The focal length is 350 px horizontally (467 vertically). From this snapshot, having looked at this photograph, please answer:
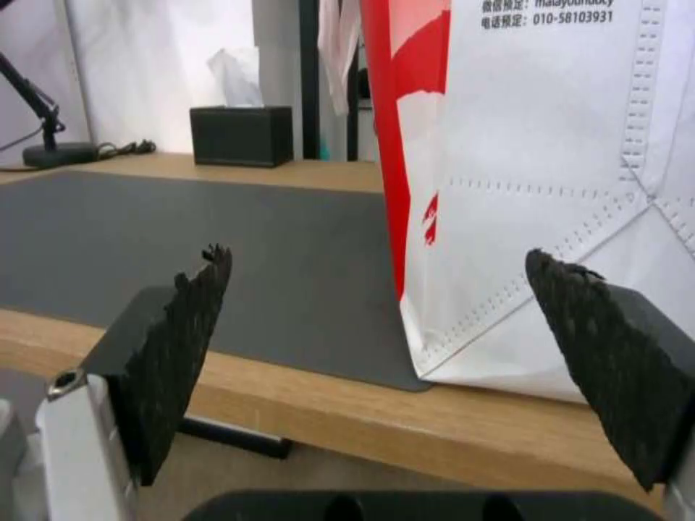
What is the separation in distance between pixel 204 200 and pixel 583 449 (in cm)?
56.8

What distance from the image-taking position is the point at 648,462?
0.259ft

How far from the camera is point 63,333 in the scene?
1.007 ft

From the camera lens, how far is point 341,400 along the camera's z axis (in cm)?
25.1

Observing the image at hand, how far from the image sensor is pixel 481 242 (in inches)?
8.60

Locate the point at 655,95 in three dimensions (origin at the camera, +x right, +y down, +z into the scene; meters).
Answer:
(0.155, -0.063, 0.177)

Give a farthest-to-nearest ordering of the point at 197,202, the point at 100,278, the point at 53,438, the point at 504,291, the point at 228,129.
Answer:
the point at 228,129 > the point at 197,202 > the point at 100,278 > the point at 504,291 > the point at 53,438

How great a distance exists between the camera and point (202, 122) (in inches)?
31.42

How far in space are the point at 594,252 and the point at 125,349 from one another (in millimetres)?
228

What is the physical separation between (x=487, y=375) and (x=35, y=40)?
4.169 feet

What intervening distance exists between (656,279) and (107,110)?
1.224 metres

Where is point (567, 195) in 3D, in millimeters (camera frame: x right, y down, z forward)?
(123, -28, 197)

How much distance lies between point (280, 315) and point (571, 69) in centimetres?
25.5

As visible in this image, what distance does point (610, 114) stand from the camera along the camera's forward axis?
0.601 feet

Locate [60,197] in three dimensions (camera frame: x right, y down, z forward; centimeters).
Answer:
(-50.1, -8.2, 60.4)

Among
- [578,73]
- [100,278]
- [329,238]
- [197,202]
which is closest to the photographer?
[578,73]

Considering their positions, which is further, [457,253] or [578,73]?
[457,253]

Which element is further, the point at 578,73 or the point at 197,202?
the point at 197,202

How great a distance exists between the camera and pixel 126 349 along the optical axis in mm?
79

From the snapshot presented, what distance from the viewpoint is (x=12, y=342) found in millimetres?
305

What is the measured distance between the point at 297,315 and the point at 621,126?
0.253m

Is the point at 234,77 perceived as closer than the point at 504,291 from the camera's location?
No

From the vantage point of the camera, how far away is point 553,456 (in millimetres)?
216
